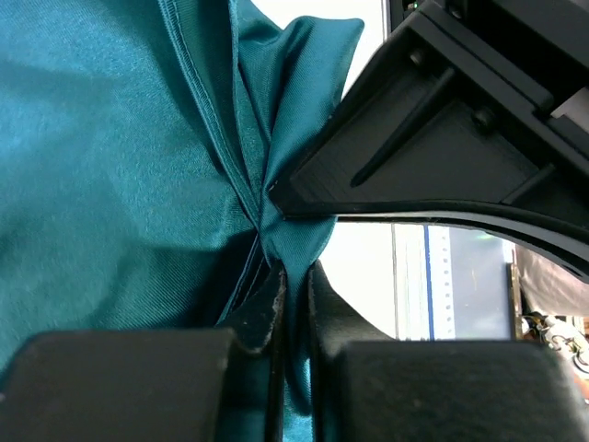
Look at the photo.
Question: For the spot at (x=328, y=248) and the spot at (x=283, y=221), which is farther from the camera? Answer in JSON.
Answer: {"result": "spot at (x=328, y=248)"}

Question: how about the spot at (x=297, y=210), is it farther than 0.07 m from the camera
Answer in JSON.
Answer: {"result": true}

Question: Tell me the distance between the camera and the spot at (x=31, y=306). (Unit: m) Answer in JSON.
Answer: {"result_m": 0.09}

